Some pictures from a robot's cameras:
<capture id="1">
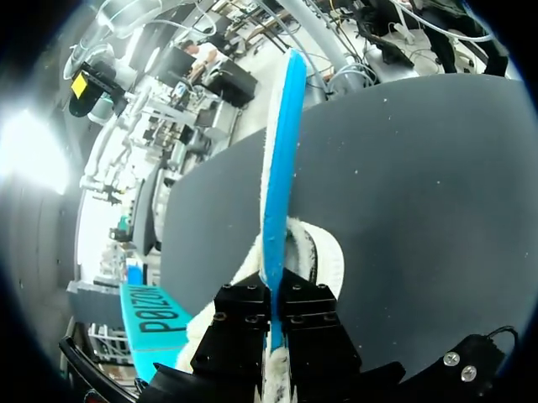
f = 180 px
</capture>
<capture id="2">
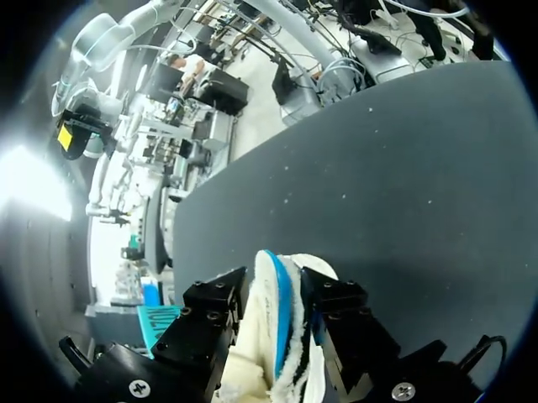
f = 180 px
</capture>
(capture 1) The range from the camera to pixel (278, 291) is 0.3 feet.
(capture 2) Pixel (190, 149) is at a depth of 6.8 feet.
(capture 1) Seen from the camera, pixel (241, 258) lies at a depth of 0.8 feet.
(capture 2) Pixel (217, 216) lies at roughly 1.1 feet from the camera.
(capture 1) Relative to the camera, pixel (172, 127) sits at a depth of 9.8 feet.
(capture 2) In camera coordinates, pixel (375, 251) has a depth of 0.4 feet.
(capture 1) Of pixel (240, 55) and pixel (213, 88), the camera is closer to pixel (213, 88).
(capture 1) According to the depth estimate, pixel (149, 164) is 10.8 feet from the camera.
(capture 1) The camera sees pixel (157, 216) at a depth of 3.4 feet.
